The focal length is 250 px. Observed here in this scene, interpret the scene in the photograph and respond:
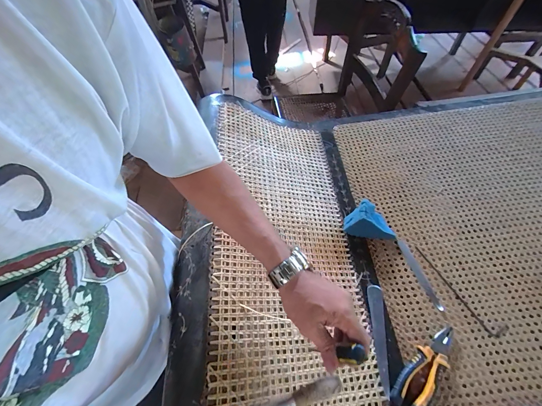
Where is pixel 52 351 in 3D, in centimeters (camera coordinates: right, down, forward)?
(-19.0, 12.9, 21.7)

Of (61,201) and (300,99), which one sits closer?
(61,201)

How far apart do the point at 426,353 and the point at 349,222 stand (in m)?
0.27

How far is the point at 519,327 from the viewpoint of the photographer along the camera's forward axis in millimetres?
455

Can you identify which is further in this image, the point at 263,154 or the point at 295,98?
the point at 295,98

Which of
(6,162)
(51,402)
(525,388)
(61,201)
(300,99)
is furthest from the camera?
(300,99)

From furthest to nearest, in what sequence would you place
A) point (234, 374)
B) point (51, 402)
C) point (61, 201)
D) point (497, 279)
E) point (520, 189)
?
1. point (520, 189)
2. point (497, 279)
3. point (234, 374)
4. point (51, 402)
5. point (61, 201)

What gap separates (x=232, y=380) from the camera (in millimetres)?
352

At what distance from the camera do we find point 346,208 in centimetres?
61.6

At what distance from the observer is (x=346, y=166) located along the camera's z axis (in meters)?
0.68

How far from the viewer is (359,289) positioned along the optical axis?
1.689 feet

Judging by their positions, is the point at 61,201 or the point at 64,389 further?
the point at 64,389

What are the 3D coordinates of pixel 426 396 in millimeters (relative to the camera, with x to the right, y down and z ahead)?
(254, 317, 409)

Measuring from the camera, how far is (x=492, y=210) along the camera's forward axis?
0.58m

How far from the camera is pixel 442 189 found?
0.62 metres

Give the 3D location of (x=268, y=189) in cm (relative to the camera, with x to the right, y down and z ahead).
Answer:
(-0.7, -3.0, 56.8)

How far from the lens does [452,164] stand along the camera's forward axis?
65.4cm

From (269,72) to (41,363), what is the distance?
239.6 centimetres

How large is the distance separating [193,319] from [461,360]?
467mm

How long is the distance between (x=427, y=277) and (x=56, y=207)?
60.5 cm

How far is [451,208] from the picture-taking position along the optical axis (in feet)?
1.94

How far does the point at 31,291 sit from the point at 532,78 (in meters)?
2.66

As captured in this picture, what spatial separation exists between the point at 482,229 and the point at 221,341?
0.59 m
